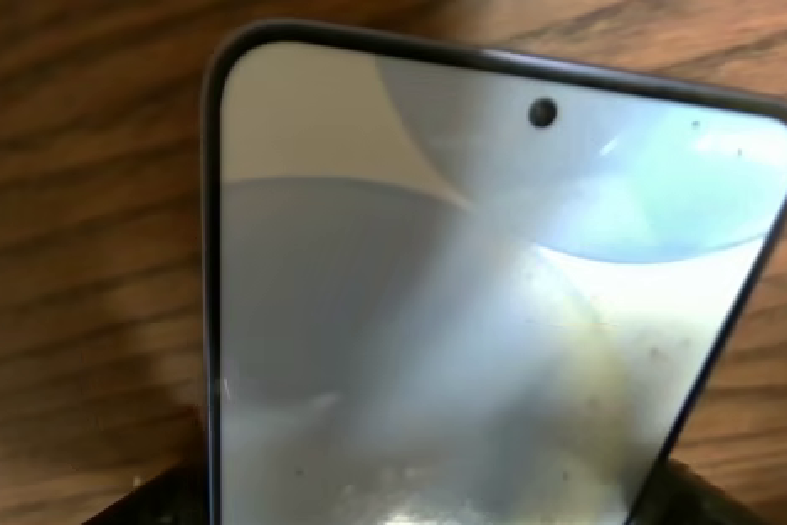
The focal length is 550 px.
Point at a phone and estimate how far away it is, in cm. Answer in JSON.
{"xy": [496, 212], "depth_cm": 7.1}
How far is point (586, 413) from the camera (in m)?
0.09
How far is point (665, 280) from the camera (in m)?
0.08
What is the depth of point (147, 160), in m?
0.07
